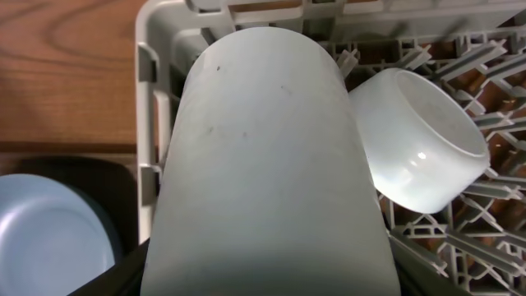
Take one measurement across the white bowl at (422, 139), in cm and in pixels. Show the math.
True span ≈ 9.8 cm
Edges: (363, 84), (458, 193)
Span in the image = √((458 - 363)² + (193 - 84)²) = 145 px
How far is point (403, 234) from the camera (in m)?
0.26
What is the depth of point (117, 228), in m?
0.29
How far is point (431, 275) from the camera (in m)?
0.06
